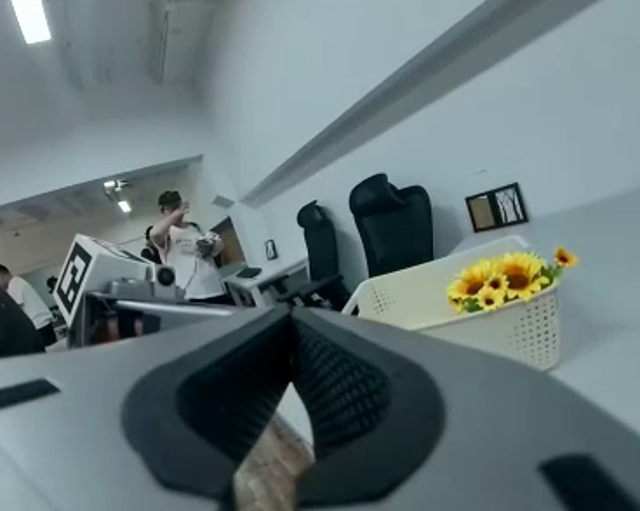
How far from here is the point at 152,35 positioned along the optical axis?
1546 mm

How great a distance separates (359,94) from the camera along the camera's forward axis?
96.2 cm

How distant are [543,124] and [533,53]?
0.23 metres

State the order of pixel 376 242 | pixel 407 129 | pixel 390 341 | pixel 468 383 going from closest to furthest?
pixel 468 383 → pixel 390 341 → pixel 407 129 → pixel 376 242

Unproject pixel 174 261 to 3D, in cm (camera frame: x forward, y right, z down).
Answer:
(186.2, -109.1, 8.5)

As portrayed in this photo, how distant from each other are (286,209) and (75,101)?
7.952ft

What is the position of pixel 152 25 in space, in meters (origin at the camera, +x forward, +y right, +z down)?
(1.428, -1.469, -1.901)

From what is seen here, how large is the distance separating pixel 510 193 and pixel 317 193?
1.18m

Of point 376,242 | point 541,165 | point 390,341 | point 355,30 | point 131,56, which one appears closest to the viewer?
point 390,341

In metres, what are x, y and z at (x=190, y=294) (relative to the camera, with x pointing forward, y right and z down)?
(1.891, -0.960, 0.326)

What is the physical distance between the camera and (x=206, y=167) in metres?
2.49

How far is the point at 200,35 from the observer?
5.480 feet

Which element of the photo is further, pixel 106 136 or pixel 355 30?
pixel 106 136

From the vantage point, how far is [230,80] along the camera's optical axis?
1.73 m

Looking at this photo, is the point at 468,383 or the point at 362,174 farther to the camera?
the point at 362,174

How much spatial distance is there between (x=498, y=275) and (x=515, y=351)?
10.5cm

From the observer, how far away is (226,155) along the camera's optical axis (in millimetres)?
2349

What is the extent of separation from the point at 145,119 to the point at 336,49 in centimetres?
223.9

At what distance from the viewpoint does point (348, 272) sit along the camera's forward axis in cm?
184.2

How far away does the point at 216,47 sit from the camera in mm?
1678

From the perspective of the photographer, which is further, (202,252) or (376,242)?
(202,252)

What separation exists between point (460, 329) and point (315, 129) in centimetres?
121.8

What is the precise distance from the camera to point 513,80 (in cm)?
63.4
